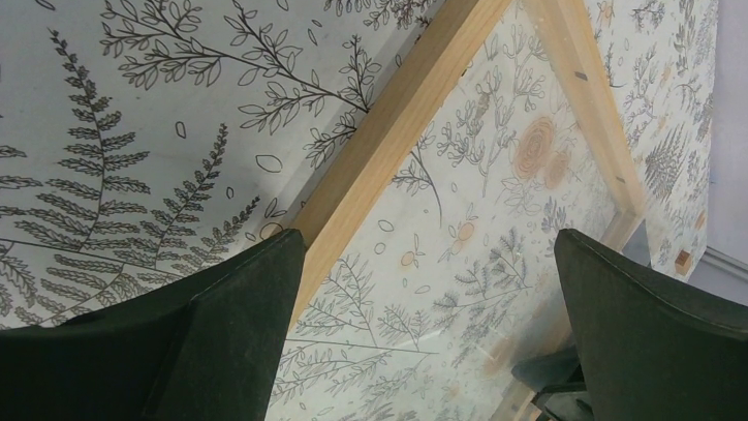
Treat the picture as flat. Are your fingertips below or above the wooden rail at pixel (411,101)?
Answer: below
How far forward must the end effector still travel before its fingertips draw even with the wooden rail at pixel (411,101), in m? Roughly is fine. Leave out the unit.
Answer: 0.04
